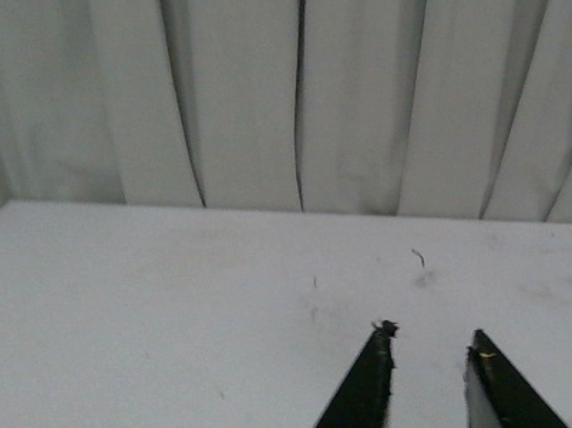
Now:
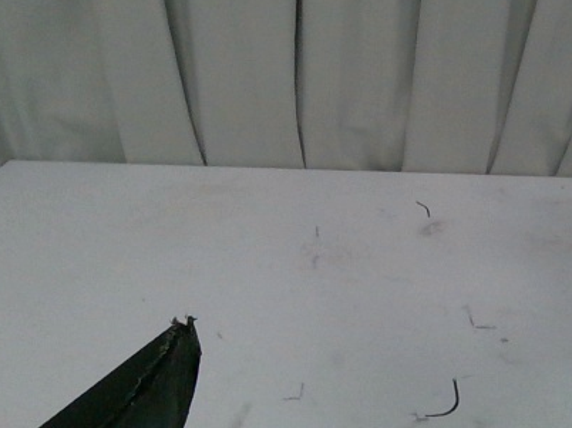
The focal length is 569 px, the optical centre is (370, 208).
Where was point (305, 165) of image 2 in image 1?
[302, 209]
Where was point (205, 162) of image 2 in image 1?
[204, 205]
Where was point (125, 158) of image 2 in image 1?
[125, 200]
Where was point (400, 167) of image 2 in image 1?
[396, 211]
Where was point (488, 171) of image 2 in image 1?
[481, 216]
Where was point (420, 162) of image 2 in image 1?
[415, 208]
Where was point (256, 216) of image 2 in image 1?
[255, 264]
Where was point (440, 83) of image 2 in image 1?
[436, 135]
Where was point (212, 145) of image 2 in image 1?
[211, 187]
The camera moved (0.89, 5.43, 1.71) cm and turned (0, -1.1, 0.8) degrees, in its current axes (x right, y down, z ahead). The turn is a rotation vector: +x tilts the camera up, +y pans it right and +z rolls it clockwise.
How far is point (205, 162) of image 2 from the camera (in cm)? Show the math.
Match in image 1: (204, 205)
Lens distortion: small
With the camera's turn undone = (204, 205) rotated by (0, 1.1, -0.8) degrees = (216, 207)
Shift in y = 207 − 162 = 45 px
Pixels from centre = 207 − 208 = -1 px
Depth = (focal length × move down − pixels from centre × move ahead) / shift = (569 × 5.43 − (-1) × 1.71) / 45 = (3089.67 − (-1.71)) / 45 = 3091.38 / 45 = 68.7 cm
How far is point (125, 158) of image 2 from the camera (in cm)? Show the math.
Match in image 1: (125, 200)
Lens distortion: small
With the camera's turn undone = (125, 200) rotated by (0, 1.1, -0.8) degrees = (138, 203)
Shift in y = 203 − 158 = 45 px
Pixels from centre = 203 − 208 = -5 px
Depth = (focal length × move down − pixels from centre × move ahead) / shift = (569 × 5.43 − (-5) × 1.71) / 45 = (3089.67 − (-8.55)) / 45 = 3098.22 / 45 = 68.8 cm
